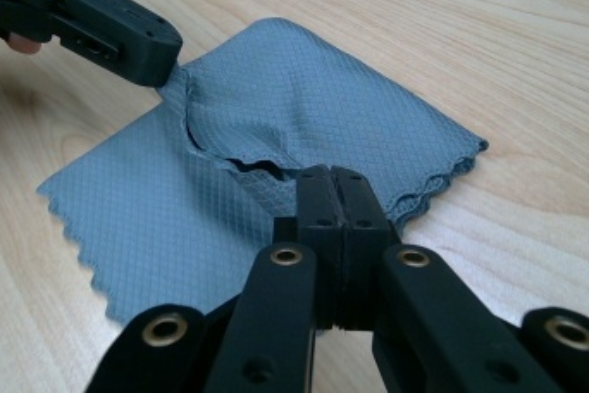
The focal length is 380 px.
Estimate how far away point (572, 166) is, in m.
0.14
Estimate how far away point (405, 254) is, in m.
0.07
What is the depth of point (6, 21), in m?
0.12
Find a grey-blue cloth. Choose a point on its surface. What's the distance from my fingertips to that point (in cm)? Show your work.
Where the fingertips would meet: pixel (326, 207), depth ≈ 11.2 cm
Grey-blue cloth: pixel (167, 200), depth ≈ 14.7 cm
Ahead = object depth - fingertip depth = 14.7 - 11.2 = 3.5 cm
Right of the fingertips ≈ -6.0 cm
Down from the fingertips ≈ -0.1 cm
Distance = √(ahead² + right² + down²) = √(3.5² + (-6.0)² + (-0.1)²) = 6.9 cm
